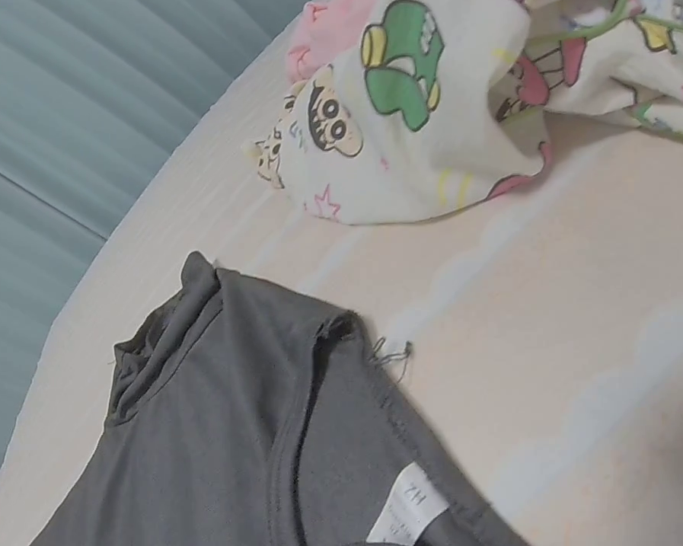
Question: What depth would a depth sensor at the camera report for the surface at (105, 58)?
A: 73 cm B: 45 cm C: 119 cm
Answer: C

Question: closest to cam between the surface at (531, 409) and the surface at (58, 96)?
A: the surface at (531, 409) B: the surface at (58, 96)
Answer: A

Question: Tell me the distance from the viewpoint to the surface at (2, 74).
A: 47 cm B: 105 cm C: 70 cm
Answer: B

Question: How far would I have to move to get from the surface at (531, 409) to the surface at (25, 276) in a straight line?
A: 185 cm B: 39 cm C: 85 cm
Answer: A

